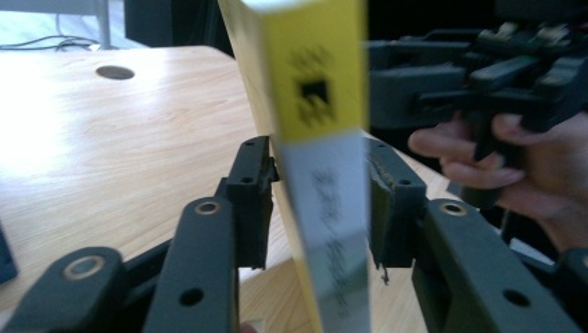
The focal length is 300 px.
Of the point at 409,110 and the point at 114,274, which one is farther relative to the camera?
the point at 409,110

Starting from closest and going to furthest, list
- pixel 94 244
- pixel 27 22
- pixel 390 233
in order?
pixel 390 233, pixel 94 244, pixel 27 22

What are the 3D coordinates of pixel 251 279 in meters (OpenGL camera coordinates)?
(-0.033, -0.089, -0.236)

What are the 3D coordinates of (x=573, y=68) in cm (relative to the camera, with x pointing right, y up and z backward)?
(11.7, 4.1, -12.5)

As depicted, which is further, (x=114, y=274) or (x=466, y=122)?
(x=466, y=122)

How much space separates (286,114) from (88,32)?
8.193 ft

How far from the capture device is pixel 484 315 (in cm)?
4.8

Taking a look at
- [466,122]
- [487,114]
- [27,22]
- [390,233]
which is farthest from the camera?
[27,22]

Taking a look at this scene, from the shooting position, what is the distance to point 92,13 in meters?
1.644

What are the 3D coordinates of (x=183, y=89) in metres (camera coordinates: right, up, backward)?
(-0.168, 0.118, -0.458)

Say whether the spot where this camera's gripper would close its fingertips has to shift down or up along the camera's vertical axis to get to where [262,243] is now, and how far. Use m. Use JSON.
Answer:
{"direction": "down", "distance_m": 0.020}

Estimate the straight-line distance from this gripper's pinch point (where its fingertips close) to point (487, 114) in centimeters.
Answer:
10.3

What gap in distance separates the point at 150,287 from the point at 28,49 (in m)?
2.233

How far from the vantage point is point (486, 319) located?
4.8 cm

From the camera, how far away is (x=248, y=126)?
42.2 centimetres

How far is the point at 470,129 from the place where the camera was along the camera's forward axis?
192 millimetres

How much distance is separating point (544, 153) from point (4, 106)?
0.475 meters

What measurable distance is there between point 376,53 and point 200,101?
12.52 inches

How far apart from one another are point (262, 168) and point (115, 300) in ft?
0.158

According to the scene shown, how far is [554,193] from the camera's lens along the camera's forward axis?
0.638 feet

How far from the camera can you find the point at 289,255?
261 millimetres

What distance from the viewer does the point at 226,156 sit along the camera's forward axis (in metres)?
0.356

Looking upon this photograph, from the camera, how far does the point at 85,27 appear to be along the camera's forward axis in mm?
1995

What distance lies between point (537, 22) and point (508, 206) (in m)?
0.116

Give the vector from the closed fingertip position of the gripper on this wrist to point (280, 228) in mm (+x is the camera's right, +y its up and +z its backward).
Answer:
(-22, -56, -171)

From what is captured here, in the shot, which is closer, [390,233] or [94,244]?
[390,233]

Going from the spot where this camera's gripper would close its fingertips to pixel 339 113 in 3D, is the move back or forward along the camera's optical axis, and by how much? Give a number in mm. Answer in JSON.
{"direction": "back", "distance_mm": 43}
